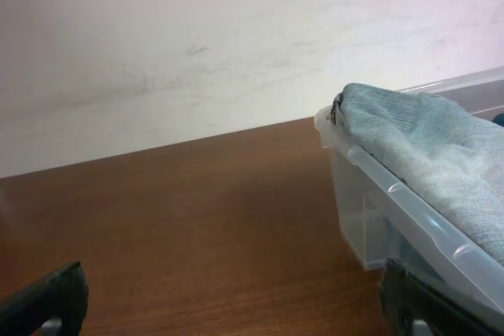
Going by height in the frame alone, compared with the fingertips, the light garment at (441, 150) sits higher.
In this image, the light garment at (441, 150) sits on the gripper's right.
